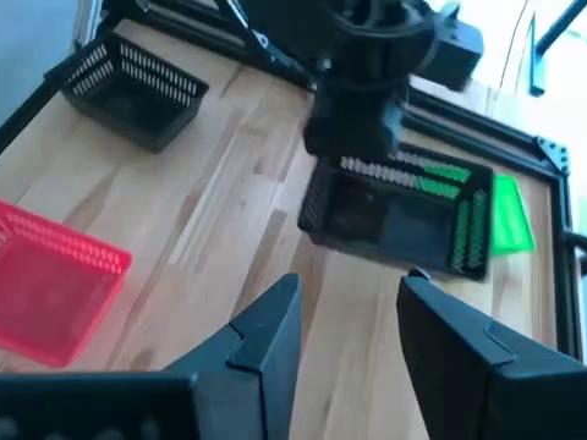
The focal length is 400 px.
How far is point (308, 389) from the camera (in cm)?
42.2
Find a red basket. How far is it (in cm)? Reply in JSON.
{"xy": [20, 279], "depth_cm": 39.8}
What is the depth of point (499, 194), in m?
0.573
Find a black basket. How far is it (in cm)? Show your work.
Position in the image: (140, 95)
Edge pixels: (80, 62), (187, 122)
Size in pixels = sqrt((187 - 80)^2 + (122 - 62)^2) = 123 px
Actual size ≈ 15.0 cm
Depth = focal length * actual size / size in pixels = 400 * 15.0 / 123 = 48.8 cm
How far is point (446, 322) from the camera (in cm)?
7.5
